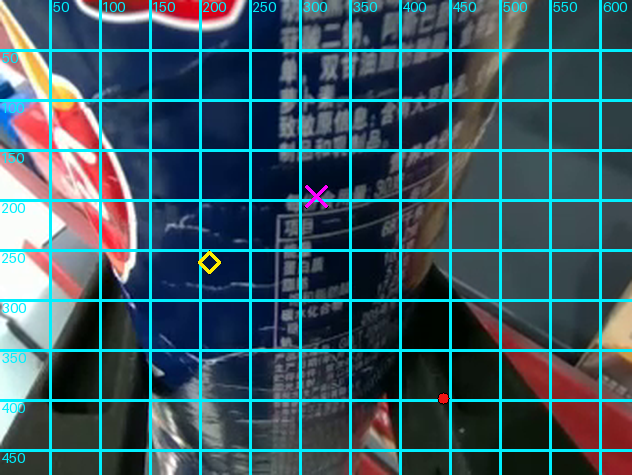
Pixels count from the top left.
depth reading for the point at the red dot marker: 0.088 m
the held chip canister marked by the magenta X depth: 0.061 m
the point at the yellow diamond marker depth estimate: 0.066 m
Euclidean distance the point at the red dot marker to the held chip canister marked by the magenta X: 0.043 m
